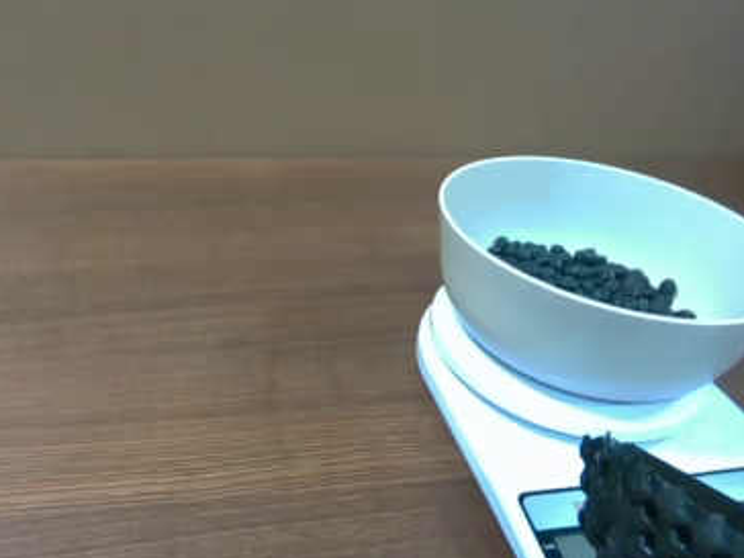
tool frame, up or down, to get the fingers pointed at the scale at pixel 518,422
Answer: down
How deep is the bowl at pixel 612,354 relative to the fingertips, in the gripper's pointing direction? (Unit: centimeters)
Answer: 15.2 cm
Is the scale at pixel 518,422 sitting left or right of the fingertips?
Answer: right
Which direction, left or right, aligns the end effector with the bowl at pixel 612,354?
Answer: right
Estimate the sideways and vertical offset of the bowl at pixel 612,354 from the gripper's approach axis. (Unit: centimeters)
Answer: right: 13.2 cm, down: 9.0 cm
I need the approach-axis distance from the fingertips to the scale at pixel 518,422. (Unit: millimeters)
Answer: 172 mm
